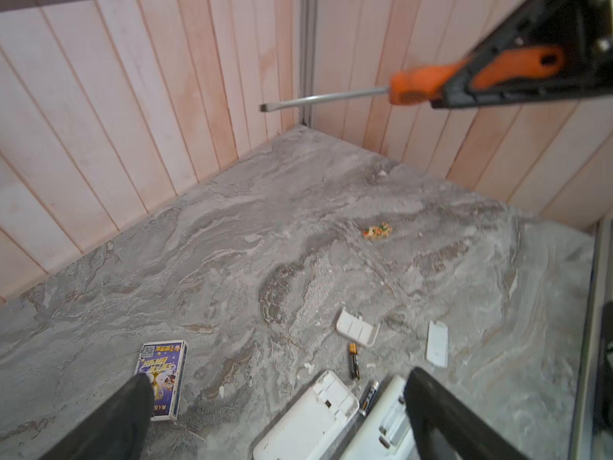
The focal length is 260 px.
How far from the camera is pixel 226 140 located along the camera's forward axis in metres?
0.661

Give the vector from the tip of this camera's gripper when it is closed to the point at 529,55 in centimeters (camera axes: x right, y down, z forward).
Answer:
(14.1, -14.9, 7.9)

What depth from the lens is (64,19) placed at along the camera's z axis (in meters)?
0.347

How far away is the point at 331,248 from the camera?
49.0cm

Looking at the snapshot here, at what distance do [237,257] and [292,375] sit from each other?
8.34 inches

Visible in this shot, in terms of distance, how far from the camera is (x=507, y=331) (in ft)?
1.330

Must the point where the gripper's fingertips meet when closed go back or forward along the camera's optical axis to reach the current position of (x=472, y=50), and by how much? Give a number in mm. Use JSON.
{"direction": "forward", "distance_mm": 91}

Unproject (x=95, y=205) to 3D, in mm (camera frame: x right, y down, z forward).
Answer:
(-419, -46, 468)

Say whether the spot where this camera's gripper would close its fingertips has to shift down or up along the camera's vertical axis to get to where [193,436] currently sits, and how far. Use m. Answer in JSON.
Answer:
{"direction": "down", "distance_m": 0.176}

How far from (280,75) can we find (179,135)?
0.337m

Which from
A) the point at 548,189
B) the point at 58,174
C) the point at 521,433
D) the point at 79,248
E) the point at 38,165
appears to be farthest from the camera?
the point at 548,189

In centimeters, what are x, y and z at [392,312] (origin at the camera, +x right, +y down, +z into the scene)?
(13.0, 11.9, 41.2)

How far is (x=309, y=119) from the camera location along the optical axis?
859 mm

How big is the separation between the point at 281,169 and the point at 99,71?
0.391m

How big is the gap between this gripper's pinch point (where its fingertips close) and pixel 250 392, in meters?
0.279

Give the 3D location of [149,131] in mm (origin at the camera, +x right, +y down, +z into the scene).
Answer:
(-323, -188, 498)

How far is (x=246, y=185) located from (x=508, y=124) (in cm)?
57.0

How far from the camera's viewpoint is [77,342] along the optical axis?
0.345 meters

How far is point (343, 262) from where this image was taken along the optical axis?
47.0 centimetres

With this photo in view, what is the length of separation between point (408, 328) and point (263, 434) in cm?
24.1

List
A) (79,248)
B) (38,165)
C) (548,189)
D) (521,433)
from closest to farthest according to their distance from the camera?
(521,433)
(38,165)
(79,248)
(548,189)

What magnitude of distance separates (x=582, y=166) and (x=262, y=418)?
0.714 metres

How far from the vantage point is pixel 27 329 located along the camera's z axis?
0.350m

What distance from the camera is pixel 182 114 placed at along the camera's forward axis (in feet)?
1.783

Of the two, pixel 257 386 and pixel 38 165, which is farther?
pixel 38 165

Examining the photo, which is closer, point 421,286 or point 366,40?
point 421,286
